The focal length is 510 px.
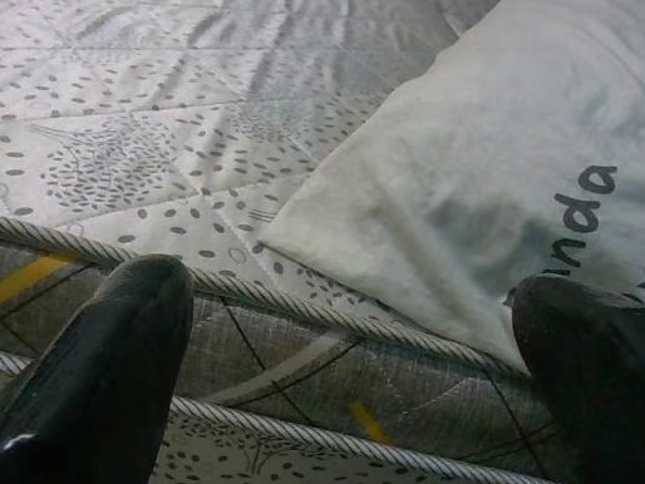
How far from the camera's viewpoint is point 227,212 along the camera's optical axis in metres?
0.312

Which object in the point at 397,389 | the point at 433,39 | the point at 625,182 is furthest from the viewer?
the point at 433,39

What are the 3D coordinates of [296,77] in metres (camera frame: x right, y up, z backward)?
(-0.024, 0.159, -0.497)

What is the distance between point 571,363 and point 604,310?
1.0cm

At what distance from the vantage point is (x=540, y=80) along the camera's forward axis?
273 millimetres

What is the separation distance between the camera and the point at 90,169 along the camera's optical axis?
30.6 centimetres

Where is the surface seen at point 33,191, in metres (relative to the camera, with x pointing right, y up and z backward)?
(-0.158, 0.028, -0.281)

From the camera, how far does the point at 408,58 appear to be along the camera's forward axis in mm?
648

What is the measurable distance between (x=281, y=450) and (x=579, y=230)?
202 mm

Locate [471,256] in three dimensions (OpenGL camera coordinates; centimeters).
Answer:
(7.8, -0.8, -26.6)

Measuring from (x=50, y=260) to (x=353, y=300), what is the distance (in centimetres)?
15.8

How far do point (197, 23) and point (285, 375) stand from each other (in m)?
0.412

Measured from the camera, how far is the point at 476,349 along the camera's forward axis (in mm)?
274

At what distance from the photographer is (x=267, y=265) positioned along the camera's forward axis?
28.8 centimetres

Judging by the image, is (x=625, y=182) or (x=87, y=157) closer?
(x=625, y=182)

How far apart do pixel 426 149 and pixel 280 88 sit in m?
0.230

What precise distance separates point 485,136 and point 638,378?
0.708ft

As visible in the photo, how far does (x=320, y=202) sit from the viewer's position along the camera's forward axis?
0.308 m

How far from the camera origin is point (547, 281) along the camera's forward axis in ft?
0.316

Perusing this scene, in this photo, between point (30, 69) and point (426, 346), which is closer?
point (426, 346)

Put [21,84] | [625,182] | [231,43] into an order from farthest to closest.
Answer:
[231,43] → [21,84] → [625,182]

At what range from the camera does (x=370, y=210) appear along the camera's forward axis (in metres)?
0.289

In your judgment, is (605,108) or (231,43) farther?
(231,43)
